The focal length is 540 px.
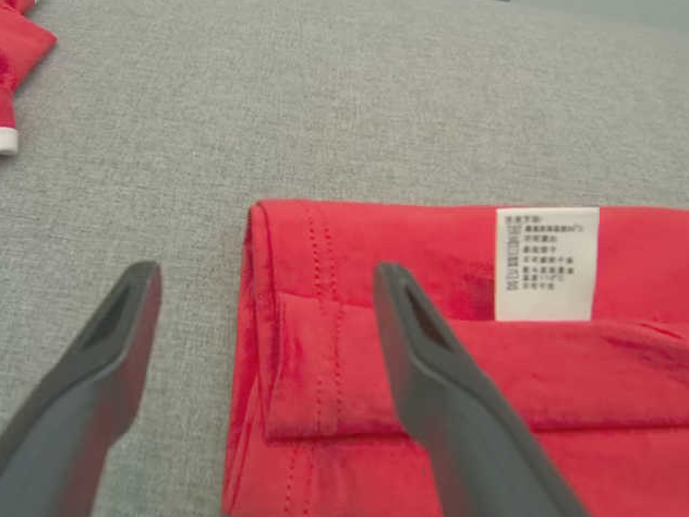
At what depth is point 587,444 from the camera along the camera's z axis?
15.0 cm

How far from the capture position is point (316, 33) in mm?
294

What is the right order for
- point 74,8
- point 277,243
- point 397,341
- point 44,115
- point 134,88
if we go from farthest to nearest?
1. point 74,8
2. point 134,88
3. point 44,115
4. point 277,243
5. point 397,341

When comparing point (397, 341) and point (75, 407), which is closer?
point (75, 407)

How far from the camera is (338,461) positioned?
0.436 ft

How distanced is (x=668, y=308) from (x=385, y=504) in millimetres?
107

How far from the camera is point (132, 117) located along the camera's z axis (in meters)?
0.212

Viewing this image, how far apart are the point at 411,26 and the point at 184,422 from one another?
271mm

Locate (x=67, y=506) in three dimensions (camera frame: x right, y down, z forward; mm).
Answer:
(-35, 32, 63)

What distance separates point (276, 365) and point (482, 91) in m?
0.199

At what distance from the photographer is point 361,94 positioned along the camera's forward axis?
254 mm

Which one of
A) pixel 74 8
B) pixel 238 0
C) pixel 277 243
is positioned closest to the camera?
pixel 277 243

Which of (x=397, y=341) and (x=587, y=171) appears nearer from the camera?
(x=397, y=341)

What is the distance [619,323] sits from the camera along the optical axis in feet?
0.522

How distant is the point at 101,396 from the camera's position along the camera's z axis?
72 millimetres

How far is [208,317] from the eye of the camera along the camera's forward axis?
0.159 meters

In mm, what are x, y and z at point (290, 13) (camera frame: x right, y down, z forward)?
(-32, -145, 310)

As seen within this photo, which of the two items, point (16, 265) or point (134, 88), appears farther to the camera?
point (134, 88)

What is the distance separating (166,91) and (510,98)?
0.542ft

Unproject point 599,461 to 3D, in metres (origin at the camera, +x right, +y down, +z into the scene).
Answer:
(0.064, 0.052, 0.148)

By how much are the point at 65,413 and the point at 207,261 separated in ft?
0.351

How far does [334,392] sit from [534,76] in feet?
0.758

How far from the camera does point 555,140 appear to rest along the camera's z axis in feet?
0.833
